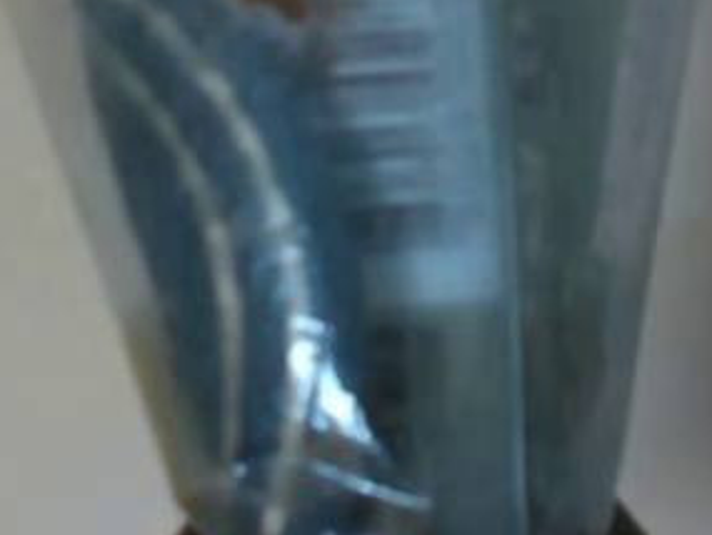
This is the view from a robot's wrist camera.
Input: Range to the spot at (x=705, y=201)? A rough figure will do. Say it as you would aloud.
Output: Ten inches.
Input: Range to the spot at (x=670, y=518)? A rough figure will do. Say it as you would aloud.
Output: Ten inches.
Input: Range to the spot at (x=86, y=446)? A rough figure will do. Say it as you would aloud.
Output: Ten inches.
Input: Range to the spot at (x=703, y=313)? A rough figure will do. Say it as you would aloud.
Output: Ten inches.
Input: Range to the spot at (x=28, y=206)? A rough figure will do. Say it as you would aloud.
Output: Ten inches.
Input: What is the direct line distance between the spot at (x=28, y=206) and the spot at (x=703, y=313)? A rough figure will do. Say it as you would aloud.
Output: Four inches.
